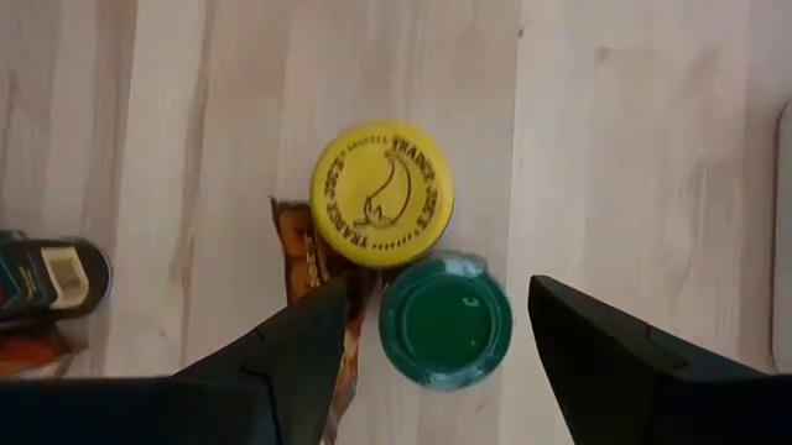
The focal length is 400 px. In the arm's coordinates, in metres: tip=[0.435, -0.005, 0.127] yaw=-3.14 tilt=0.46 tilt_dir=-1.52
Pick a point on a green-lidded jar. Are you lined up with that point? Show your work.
Green-lidded jar: pixel (444, 320)
Spot straight below the gripper: (432, 287)
Error right in the picture ~ 0.004 m
Error up in the picture ~ -0.011 m
Picture right, in the arm's axes = (cos(yaw), sin(yaw)) = (cos(-3.14), sin(-3.14)) = (-1.000, -0.002)
Picture up, in the arm's axes = (-sin(yaw), cos(yaw)) = (0.002, -1.000)
Move = error right * picture right + error up * picture up = 0.004 * (-1.000, -0.002) + (-0.011) * (0.002, -1.000) = (-0.004, 0.011) m
Target = tip + move = (0.435, -0.005) + (-0.004, 0.011) = (0.431, 0.006) m
Distance to move = sqrt((-0.004)**2 + 0.011**2) = 0.012 m
Lined up (within 0.02 m)? 0.012 < 0.02, so yes
